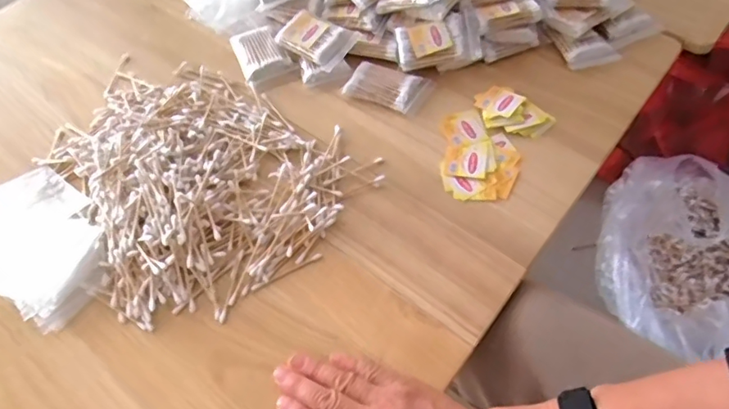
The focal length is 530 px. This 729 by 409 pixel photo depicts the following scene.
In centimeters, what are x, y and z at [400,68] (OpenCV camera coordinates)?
(4.3, -16.0, 61.9)

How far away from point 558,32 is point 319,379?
490 millimetres

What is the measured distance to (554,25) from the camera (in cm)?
63.7

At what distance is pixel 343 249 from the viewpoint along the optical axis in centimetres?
51.1

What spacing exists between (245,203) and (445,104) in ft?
0.832

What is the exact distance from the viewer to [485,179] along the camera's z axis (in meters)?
0.543

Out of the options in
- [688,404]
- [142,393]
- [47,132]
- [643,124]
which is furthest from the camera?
[643,124]

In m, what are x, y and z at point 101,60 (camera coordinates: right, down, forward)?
(-0.337, -0.184, 0.677)

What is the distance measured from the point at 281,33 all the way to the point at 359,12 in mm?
99

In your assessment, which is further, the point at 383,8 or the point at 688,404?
the point at 383,8

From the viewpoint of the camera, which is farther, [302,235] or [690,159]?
[690,159]

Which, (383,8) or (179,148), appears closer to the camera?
(179,148)

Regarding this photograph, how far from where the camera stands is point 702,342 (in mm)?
864

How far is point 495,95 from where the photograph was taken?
0.594 metres

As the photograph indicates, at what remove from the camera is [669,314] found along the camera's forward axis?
88.4cm

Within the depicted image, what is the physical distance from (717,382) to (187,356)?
0.390 meters

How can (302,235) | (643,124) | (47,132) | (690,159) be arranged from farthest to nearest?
(643,124), (690,159), (47,132), (302,235)

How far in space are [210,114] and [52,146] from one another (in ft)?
0.598

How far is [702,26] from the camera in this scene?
25.42 inches

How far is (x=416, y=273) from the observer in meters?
0.493

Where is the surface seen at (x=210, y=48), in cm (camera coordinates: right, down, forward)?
(-19.7, -20.0, 67.6)

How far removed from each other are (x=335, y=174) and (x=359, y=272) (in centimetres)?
11.3

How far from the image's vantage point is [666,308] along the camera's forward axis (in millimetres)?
890
